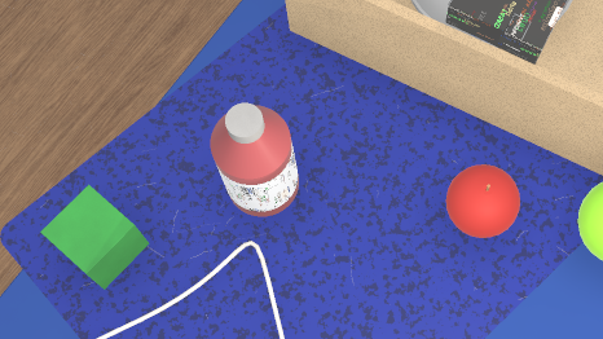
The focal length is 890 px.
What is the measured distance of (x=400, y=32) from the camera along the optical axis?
2.582 feet

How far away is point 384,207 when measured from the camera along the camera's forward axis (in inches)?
32.52

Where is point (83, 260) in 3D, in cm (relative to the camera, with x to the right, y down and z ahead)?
(-18.4, 7.7, 76.7)

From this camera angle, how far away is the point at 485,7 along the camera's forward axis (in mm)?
765

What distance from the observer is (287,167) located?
30.00 inches

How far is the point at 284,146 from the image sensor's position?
2.430ft

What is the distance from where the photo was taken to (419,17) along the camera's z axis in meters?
0.760

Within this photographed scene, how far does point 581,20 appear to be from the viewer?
0.881 m

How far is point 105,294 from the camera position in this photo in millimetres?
814

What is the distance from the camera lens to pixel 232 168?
2.417ft
